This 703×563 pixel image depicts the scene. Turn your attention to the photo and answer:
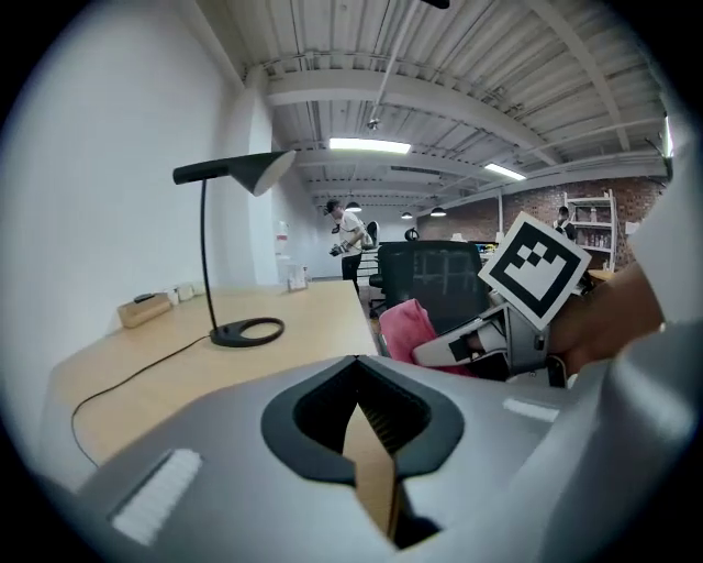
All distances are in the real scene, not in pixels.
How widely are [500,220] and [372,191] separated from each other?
3.80 meters

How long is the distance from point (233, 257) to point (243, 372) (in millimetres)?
1224

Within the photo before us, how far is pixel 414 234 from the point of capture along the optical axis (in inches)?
83.01

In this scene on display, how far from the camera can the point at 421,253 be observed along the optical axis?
66.2 cm

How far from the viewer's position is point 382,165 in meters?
3.46

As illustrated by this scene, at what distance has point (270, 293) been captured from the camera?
80.1 cm

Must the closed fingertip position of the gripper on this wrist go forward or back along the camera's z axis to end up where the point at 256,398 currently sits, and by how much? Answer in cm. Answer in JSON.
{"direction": "back", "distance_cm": 5.4}

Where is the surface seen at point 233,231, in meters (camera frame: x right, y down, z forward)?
(-0.949, -0.366, 1.130)

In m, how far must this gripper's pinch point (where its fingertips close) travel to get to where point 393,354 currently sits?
0.12

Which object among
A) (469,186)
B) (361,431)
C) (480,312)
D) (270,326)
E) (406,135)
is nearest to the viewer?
(361,431)

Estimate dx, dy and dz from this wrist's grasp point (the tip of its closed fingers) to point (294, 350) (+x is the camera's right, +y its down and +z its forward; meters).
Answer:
(-0.139, 0.112, 0.238)

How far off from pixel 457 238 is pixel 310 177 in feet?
12.95

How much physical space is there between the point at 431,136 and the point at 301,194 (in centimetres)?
313.1

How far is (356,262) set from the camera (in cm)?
216.9

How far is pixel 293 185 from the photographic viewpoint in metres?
3.17

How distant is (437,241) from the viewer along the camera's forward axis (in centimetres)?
67.9

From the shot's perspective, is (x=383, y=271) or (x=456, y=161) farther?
(x=456, y=161)

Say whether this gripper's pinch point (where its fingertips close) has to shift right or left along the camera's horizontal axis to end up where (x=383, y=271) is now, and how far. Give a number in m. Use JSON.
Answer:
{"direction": "right", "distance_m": 0.112}

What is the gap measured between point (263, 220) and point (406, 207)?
465.6cm

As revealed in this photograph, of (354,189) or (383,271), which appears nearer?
(383,271)

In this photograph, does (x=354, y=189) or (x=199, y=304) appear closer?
(x=199, y=304)

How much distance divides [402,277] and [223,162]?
0.67 m

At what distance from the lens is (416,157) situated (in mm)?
3098

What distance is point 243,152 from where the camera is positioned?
1.01 m

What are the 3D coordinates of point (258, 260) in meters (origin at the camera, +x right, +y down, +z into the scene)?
(-0.810, -0.150, 1.314)

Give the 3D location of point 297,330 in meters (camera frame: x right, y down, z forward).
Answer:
(-0.154, 0.147, 0.436)

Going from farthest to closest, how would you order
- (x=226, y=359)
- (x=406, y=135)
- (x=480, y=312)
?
(x=406, y=135) → (x=480, y=312) → (x=226, y=359)
